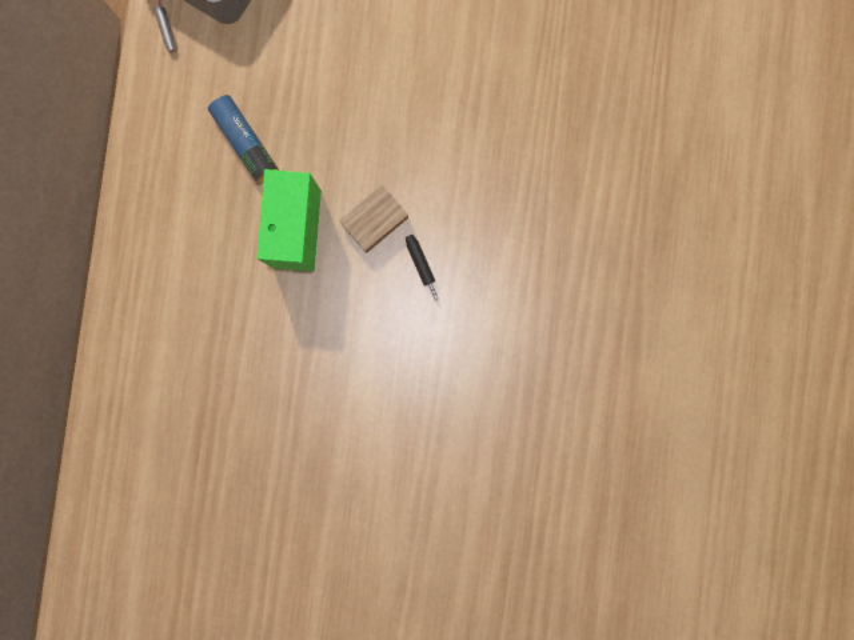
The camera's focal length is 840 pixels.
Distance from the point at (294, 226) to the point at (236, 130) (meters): 0.106 metres
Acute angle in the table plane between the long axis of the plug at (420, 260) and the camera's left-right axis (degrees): 66 deg
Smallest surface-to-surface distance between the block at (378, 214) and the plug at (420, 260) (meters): 0.011 metres
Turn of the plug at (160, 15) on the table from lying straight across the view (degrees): 73 deg
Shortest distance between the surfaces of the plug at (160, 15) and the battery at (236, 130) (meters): 0.056 metres
